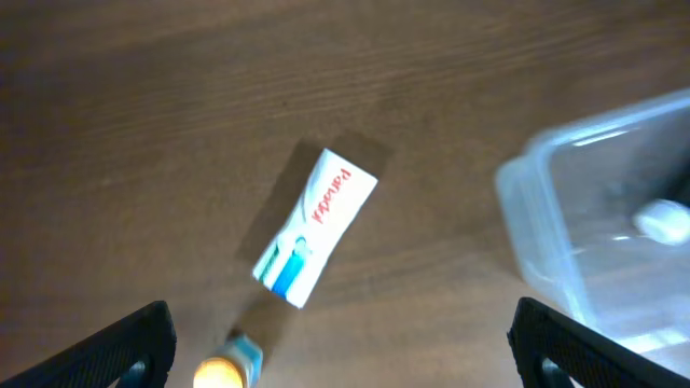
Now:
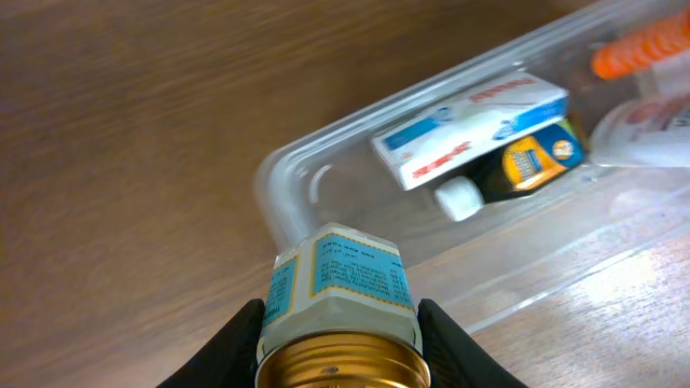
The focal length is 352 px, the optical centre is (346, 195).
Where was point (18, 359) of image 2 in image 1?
[228, 285]
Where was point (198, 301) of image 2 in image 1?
[386, 266]
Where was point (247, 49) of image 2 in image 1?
[467, 53]
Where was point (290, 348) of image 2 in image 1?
moved
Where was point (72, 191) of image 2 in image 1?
[299, 151]
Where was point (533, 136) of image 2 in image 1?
out of view
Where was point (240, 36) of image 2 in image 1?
[463, 41]
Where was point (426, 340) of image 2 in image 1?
on the gripper
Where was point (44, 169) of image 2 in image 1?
[281, 130]
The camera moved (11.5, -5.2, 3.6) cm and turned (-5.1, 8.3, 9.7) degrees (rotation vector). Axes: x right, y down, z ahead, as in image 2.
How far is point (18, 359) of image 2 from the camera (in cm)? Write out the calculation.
Same point in image 1: (228, 285)
Lens distortion: small
With the camera's turn undone = (228, 285) rotated by (5.1, -8.3, -9.7) degrees = (187, 280)
Parallax in x = 187 - 18 = 169 px
Pixels from centre = 187 - 346 = -159 px
Depth = (focal length · move right - pixels from centre · move ahead) / parallax = (352 · 11.5 - (-159) · 3.6) / 169 = (4048 - (-572.4)) / 169 = 4620.4 / 169 = 27.3 cm
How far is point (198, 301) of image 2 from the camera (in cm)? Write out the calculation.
Same point in image 1: (386, 266)
Lens distortion: small
With the camera's turn undone = (386, 266) rotated by (5.1, -8.3, -9.7) degrees = (343, 230)
Parallax in x = 343 - 198 = 145 px
Pixels from centre = 343 - 346 = -3 px
Depth = (focal length · move right - pixels from centre · move ahead) / parallax = (352 · 11.5 - (-3) · 3.6) / 145 = (4048 - (-10.8)) / 145 = 4058.8 / 145 = 28.0 cm
